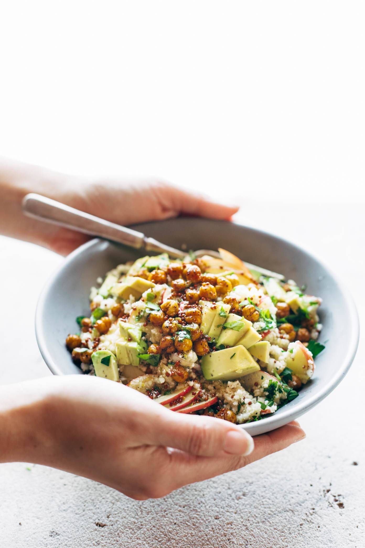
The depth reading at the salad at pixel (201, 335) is 38.9 centimetres.
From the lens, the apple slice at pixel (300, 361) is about 40.0 centimetres away.
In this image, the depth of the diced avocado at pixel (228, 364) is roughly 38.0 centimetres.
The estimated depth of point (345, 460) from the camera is 42.4 centimetres.
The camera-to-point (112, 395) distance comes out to 34.3 centimetres.
